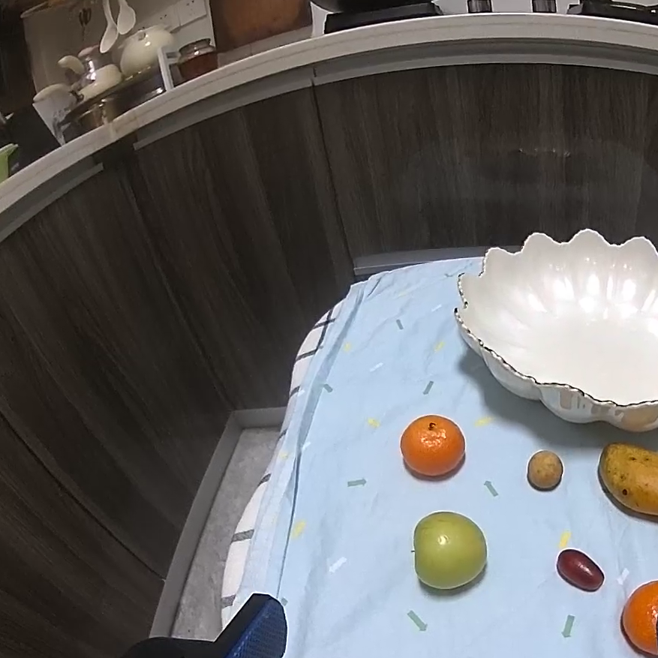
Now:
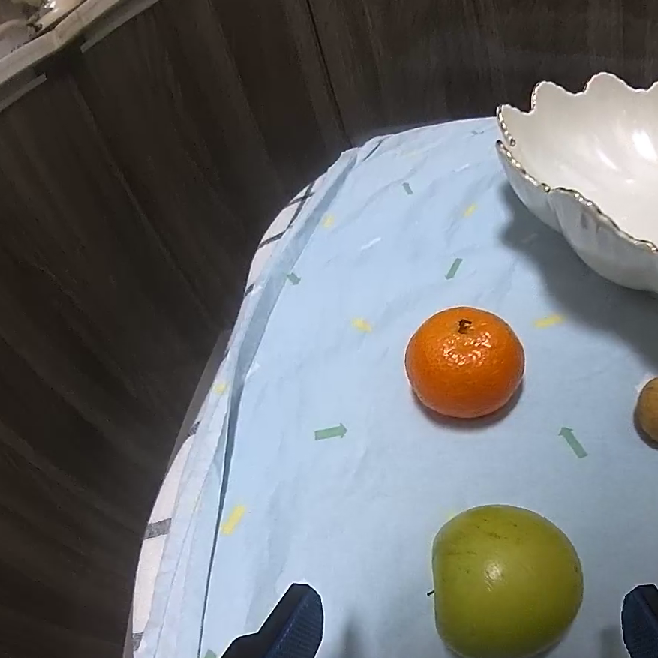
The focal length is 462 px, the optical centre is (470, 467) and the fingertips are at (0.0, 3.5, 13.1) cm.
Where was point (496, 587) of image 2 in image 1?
[444, 546]
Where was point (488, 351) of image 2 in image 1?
[444, 440]
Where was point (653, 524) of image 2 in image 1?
[534, 530]
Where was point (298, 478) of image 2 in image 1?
[338, 509]
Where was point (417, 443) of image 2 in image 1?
[406, 491]
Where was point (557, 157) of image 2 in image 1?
[499, 305]
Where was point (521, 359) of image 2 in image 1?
[463, 444]
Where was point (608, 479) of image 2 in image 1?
[509, 507]
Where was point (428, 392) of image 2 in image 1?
[412, 461]
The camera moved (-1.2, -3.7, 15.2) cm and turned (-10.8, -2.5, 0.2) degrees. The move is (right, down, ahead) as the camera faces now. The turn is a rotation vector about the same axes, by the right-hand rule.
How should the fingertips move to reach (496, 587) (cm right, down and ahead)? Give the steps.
Match in image 1: (444, 546)
Lens distortion: small
With the camera's turn undone = (444, 546) rotated by (10.8, 2.5, -0.2) degrees = (465, 458)
Disparity in y = 458 - 587 = -129 px
Pixels from centre = 458 - 467 = -9 px
Depth = (focal length * move down - pixels from centre * move ahead) / disparity = (462 * (-3.7) - (-9) * 15.2) / (-129) = (-1709.4 - (-136.8)) / (-129) = -1572.6 / (-129) = 12.2 cm
Right of the camera = (x - centre x) * depth / focal length = (496 - 470) * 12.2 / 462 = 0.7 cm
Down from the camera = (y - centre y) * depth / focal length = (587 - 467) * 12.2 / 462 = 3.2 cm
Offset = (right, down, depth) - fingertips = (0.7, 3.2, 12.2) - (0.0, 3.5, 13.1) = (0.7, -0.3, -0.9) cm
Between the fingers? yes
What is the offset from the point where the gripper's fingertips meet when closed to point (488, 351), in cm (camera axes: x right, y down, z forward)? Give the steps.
Match in image 1: (444, 440)
Lens distortion: too large to triangulate
Estimated depth ≈ 16.7 cm
Right of the camera = (x - centre x) * depth / focal length = (488 - 470) * 16.7 / 462 = 0.7 cm
Down from the camera = (y - centre y) * depth / focal length = (351 - 467) * 16.7 / 462 = -4.2 cm
Offset = (right, down, depth) - fingertips = (0.7, -4.2, 16.7) - (0.0, 3.5, 13.1) = (0.7, -7.7, 3.6) cm
Between the fingers? no
